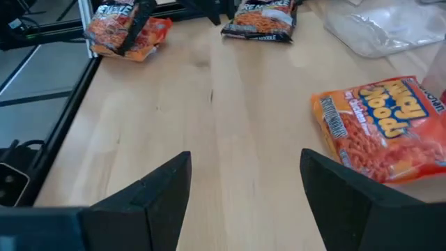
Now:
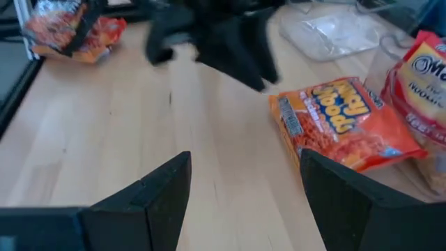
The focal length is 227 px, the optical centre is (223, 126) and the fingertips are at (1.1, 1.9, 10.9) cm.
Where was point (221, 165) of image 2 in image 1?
[259, 163]
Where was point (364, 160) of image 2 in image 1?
[416, 168]
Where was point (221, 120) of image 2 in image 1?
[261, 119]
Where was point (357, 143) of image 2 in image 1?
[410, 149]
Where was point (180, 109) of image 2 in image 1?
[221, 106]
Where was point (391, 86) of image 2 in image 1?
out of view
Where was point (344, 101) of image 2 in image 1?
[396, 103]
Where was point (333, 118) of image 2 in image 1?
[382, 121]
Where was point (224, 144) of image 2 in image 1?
[263, 143]
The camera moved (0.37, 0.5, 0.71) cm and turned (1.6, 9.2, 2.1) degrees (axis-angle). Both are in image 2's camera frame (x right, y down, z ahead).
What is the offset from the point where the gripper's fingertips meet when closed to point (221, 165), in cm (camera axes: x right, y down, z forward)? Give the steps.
In image 1: (259, 163)
Lens distortion: small
With the camera's turn undone = (259, 163) rotated by (-1.6, -9.2, -2.1) degrees = (224, 168)
Disparity in x = 224 − 221 = 3 px, too small to triangulate
Estimated depth ≈ 25.6 cm
Right of the camera = (x − centre x) × depth / focal length = (221 − 223) × 25.6 / 227 = -0.2 cm
Down from the camera = (y − centre y) × depth / focal length = (165 − 126) × 25.6 / 227 = 4.4 cm
Offset = (right, down, depth) − fingertips = (-0.2, 4.4, 25.6) − (1.1, 1.9, 10.9) = (-1.3, 2.5, 14.7) cm
Would closing now pinch that exact spot? no
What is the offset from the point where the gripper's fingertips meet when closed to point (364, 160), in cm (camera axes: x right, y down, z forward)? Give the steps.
In image 1: (416, 168)
Lens distortion: small
With the camera's turn undone = (416, 168) rotated by (-1.6, -9.2, -2.1) degrees = (362, 164)
Disparity in y = 164 − 160 = 4 px, too small to triangulate
Estimated depth ≈ 21.0 cm
Right of the camera = (x − centre x) × depth / focal length = (364 − 223) × 21.0 / 227 = 13.0 cm
Down from the camera = (y − centre y) × depth / focal length = (160 − 126) × 21.0 / 227 = 3.1 cm
Offset = (right, down, depth) − fingertips = (13.0, 3.1, 21.0) − (1.1, 1.9, 10.9) = (11.9, 1.2, 10.1) cm
Would closing now pinch that exact spot? no
